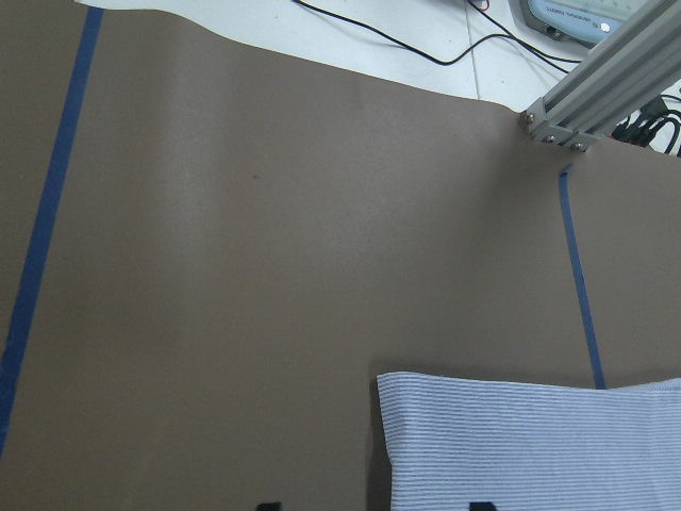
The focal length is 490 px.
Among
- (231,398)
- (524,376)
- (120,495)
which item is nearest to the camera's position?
(120,495)

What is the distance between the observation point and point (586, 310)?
0.406 m

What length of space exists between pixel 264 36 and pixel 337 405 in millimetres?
408

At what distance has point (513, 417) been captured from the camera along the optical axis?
1.123 feet

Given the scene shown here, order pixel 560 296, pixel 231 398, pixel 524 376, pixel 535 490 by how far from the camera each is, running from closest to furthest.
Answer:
pixel 231 398 → pixel 535 490 → pixel 524 376 → pixel 560 296

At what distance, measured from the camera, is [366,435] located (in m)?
0.306

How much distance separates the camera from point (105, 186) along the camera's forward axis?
306 millimetres

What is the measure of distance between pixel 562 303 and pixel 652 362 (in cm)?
9.6

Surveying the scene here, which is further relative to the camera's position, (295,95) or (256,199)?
(295,95)

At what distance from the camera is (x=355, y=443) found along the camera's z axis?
30.2cm

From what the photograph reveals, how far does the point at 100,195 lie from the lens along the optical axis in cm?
30.3

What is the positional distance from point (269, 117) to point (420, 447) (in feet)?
0.829

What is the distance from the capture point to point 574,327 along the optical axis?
395 millimetres

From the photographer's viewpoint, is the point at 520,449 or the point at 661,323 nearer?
the point at 520,449

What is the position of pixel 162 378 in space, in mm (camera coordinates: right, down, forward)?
(-100, 67, 278)

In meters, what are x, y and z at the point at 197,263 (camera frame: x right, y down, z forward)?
(-0.090, 0.003, 0.309)

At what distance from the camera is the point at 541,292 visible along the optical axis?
396 mm

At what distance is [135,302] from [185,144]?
115 millimetres

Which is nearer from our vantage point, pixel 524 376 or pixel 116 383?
pixel 116 383

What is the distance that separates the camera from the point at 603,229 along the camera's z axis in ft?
1.473

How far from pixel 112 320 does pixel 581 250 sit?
1.221 ft

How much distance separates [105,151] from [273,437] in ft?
0.675

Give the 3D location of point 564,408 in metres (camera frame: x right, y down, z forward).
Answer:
(0.162, 0.108, 0.358)
